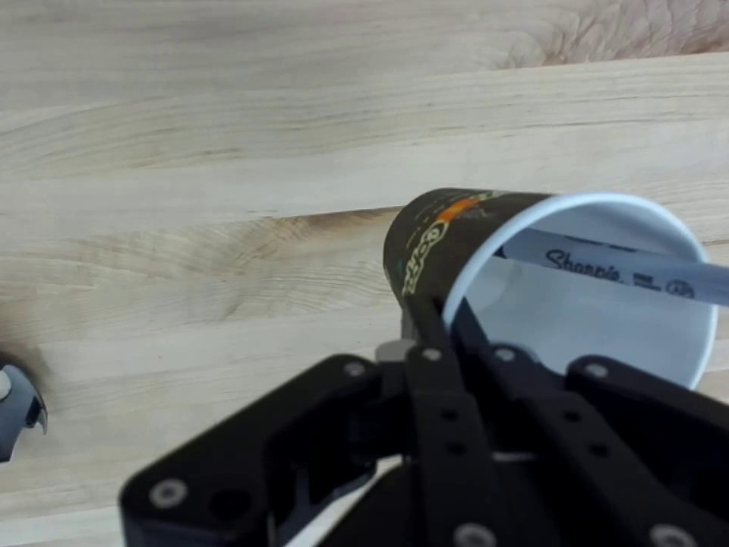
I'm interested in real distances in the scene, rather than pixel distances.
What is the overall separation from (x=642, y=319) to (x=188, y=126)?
0.834 ft

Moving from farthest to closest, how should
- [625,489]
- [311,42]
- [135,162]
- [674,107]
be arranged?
[674,107] > [135,162] > [311,42] > [625,489]

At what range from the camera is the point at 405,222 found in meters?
0.226

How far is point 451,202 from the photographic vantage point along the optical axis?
20.4 cm

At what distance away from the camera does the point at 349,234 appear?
1.256 feet

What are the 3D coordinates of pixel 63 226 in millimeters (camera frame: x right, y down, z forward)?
(-190, -30, 343)

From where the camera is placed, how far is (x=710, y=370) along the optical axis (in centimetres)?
54.2

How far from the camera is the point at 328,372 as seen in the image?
0.385 feet

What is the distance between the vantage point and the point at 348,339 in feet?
1.448

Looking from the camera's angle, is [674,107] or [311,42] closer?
[311,42]

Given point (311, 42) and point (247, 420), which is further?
point (311, 42)

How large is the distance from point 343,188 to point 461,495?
29.8 cm

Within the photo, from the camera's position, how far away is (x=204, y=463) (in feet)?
0.294

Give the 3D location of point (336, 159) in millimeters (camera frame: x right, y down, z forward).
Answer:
(-18, -71, 348)

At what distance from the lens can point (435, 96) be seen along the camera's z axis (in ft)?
1.096

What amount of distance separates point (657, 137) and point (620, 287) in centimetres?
22.0

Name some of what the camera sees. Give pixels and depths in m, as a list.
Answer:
- cup (435, 239): 0.183 m
- grey Sharpie pen (652, 278): 0.170 m

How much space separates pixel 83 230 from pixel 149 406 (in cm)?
17.0
